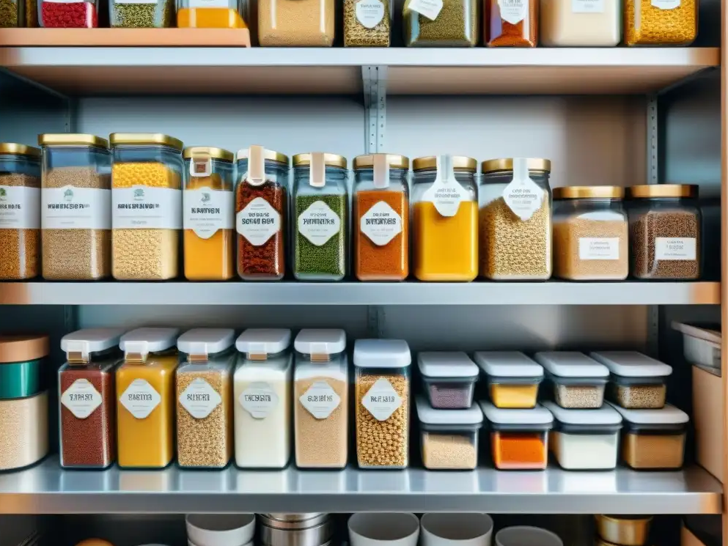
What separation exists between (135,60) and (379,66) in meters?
0.45

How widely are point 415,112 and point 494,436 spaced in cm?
78

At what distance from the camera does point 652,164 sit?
1.33 metres

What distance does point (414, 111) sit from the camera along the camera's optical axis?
1.34m

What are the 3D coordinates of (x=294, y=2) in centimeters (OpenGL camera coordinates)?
(-13, 50, -101)

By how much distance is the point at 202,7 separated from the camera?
40.1 inches

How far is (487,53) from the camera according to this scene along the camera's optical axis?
1005 millimetres

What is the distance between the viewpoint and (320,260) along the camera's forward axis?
40.4 inches

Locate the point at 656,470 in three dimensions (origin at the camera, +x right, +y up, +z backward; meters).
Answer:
(0.58, -0.39, -1.08)

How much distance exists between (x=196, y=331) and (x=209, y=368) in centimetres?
17

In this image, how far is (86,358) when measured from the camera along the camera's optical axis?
1052 mm

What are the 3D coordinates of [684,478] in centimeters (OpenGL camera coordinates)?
(62, -39, -105)

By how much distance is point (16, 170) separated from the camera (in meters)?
1.05

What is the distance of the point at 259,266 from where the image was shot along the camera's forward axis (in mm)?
1027

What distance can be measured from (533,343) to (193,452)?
0.84m

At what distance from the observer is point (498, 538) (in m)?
1.19

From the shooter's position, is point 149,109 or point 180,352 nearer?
point 180,352

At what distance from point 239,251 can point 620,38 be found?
0.84 metres

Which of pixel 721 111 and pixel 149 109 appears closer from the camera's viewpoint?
pixel 721 111

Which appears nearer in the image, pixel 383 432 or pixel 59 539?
pixel 383 432

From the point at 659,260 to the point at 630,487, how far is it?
429mm
